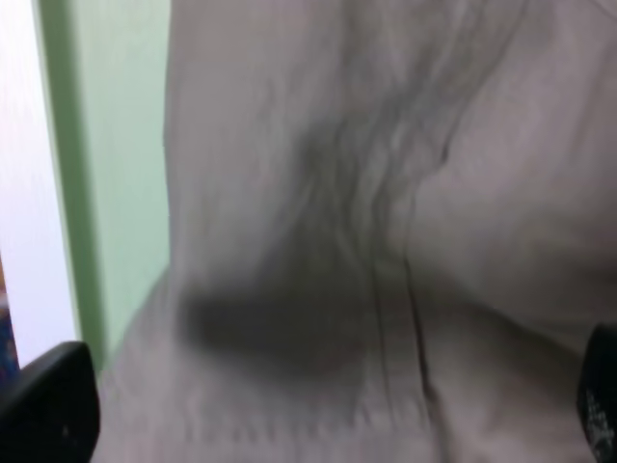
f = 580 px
Q: If I drew a straight line from the surface at <34, 175> to the surface at <25, 72>, how long would it be?
A: The 3D distance between the surface at <34, 175> and the surface at <25, 72> comes to 1.5 inches.
Q: How far away does the surface at <30, 46> sit from the point where this was shot?
A: The distance from the camera to the surface at <30, 46> is 8.1 inches.
Q: hey which is further back, the surface at <94, 421> or the surface at <15, 40>
A: Between the surface at <15, 40> and the surface at <94, 421>, the one that lies farther from the camera is the surface at <15, 40>.
Q: What's the depth of the surface at <22, 150> in this frame?
A: The depth of the surface at <22, 150> is 8.7 inches.
Q: Measure how far the surface at <15, 40> and the surface at <22, 150> are from each other.
A: The distance of the surface at <15, 40> from the surface at <22, 150> is about 1.6 inches.
